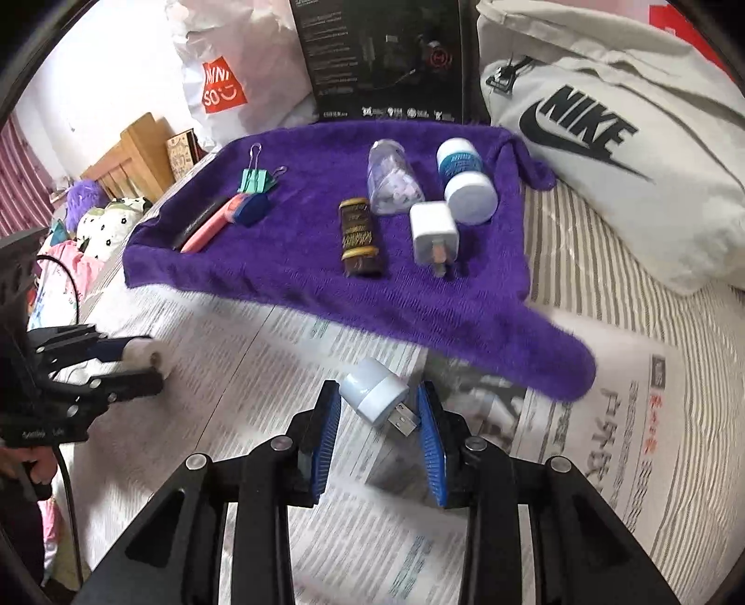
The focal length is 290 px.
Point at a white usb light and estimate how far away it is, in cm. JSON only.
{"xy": [374, 393], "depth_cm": 10.7}
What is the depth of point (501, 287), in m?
0.12
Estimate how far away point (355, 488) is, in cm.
11.7
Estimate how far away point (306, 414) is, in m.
0.10
